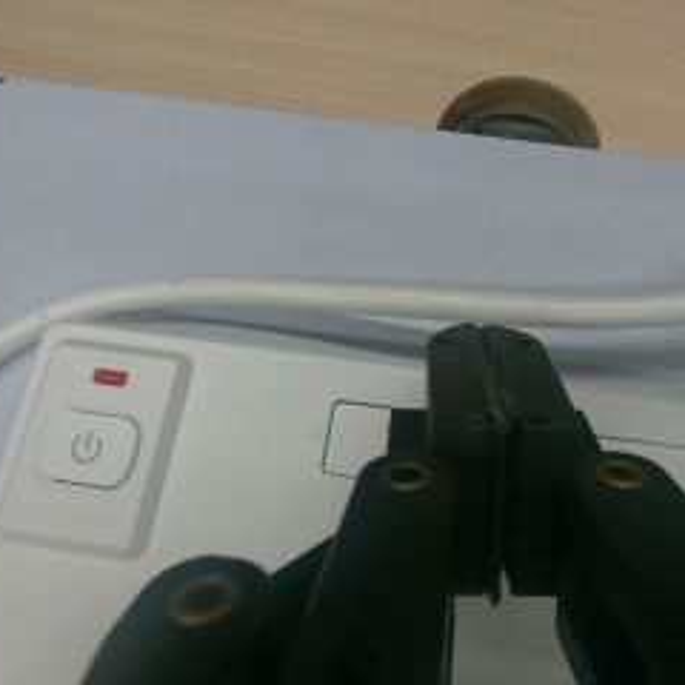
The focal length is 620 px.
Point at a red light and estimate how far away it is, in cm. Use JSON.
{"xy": [107, 378], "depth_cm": 11.8}
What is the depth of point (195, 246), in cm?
15.7
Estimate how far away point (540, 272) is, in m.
0.151
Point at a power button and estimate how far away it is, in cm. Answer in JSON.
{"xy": [87, 449], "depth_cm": 11.4}
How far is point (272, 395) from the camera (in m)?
0.118
